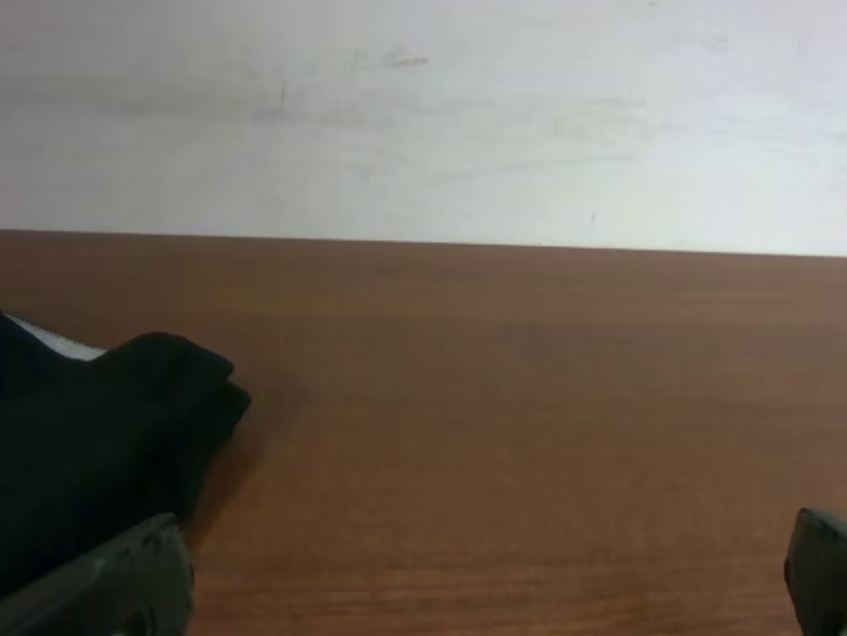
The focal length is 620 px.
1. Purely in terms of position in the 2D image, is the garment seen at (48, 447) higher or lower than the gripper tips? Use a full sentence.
The garment seen at (48, 447) is higher in the 2D image.
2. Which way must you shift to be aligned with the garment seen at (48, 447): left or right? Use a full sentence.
Relative to the end effector, the garment seen at (48, 447) falls on the left.
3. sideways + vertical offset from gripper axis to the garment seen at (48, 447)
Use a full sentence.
The alignment correction needed for the garment seen at (48, 447) in gripper coordinates is 196 mm left and 95 mm down.
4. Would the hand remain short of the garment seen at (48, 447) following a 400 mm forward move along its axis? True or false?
False.
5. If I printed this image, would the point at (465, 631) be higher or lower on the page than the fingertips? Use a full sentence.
The point at (465, 631) is lower in the image.
